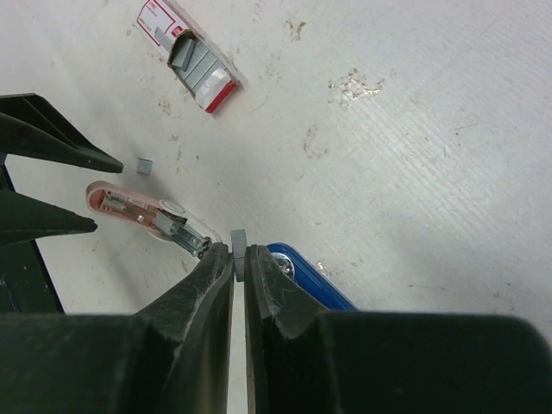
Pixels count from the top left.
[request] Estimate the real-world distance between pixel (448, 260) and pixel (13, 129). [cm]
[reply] Around 26.3 cm.
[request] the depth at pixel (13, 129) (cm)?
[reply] Around 19.8 cm.
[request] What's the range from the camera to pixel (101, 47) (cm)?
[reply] Around 38.4 cm.
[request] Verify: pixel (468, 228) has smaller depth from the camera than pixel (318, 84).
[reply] Yep.
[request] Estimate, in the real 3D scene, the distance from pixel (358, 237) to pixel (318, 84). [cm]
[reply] Around 11.4 cm.
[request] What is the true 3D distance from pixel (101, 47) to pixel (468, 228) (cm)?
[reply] Around 38.4 cm.
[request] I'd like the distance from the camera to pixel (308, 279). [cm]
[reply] Around 25.9 cm.
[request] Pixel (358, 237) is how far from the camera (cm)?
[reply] Around 25.3 cm.
